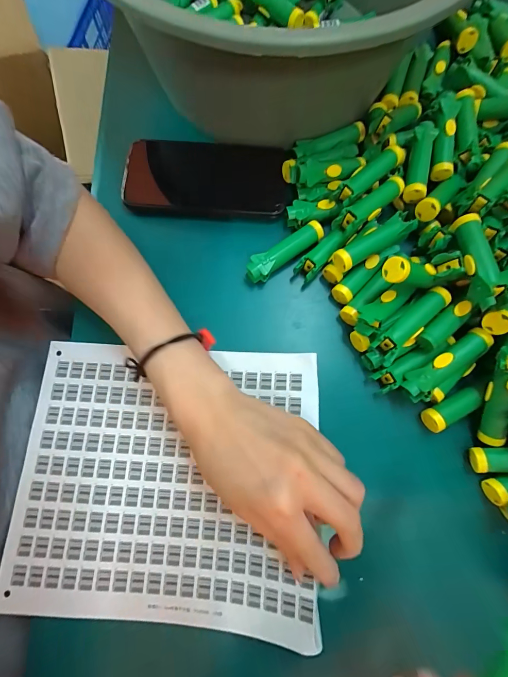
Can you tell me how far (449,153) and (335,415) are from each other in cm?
27.2

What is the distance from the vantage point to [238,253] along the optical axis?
340mm

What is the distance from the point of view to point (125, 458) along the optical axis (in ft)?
0.865

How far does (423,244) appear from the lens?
27.9 cm

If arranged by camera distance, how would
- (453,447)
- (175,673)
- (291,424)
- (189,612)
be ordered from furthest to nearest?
(175,673), (453,447), (189,612), (291,424)

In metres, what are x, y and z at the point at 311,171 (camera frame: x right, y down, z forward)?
(0.052, -0.151, 0.284)

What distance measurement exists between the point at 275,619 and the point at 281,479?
0.419 ft

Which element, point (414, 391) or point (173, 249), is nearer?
point (414, 391)

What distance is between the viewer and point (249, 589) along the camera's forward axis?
23.6 centimetres

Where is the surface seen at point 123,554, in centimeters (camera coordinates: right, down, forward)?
(-10.3, 17.0, 24.7)

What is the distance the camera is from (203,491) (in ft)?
0.848

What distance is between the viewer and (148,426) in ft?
0.888

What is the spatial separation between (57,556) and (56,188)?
281mm

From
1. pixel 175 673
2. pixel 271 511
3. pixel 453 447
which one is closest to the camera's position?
pixel 271 511

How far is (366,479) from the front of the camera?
29.4cm

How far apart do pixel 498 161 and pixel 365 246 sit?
155mm

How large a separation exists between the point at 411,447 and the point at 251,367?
0.525 ft

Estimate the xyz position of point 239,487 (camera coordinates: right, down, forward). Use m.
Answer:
(-0.008, 0.089, 0.188)

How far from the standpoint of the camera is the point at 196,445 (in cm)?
21.1

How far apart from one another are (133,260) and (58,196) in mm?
67

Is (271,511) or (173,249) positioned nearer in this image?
(271,511)

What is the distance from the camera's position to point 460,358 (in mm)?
257
